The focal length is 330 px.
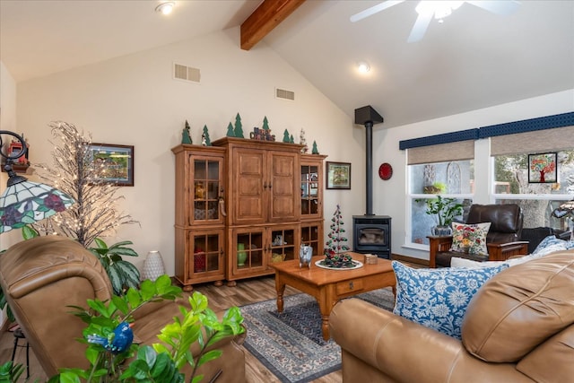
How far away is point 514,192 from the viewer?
4.25 metres

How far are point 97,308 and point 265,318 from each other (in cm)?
264

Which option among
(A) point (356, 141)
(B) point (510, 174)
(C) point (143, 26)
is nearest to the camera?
(C) point (143, 26)

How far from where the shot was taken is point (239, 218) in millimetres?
4141

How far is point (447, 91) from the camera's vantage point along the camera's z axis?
4402 millimetres

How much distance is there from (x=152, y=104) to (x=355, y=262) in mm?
3080

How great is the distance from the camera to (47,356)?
3.89 ft

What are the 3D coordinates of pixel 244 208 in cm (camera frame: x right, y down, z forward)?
(-54, 22, 418)

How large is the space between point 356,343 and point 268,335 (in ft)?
5.07

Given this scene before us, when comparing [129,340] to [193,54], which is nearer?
[129,340]

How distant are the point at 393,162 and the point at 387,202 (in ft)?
2.27

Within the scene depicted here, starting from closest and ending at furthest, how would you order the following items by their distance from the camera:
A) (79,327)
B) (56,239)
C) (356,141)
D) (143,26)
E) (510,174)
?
(79,327), (56,239), (143,26), (510,174), (356,141)

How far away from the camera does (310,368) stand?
7.23 feet

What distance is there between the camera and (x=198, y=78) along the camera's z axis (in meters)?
4.45

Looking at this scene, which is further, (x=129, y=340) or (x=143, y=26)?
(x=143, y=26)

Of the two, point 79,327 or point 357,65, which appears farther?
point 357,65

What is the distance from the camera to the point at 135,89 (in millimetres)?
4020

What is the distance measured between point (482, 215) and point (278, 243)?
99.4 inches

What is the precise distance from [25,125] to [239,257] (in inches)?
108

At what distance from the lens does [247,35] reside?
4492 millimetres

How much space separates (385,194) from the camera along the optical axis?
19.1 feet

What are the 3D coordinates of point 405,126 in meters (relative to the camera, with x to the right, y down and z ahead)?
(1.95, -1.06, 5.43)

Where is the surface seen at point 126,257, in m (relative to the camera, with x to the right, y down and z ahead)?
(-1.95, 0.81, 4.01)
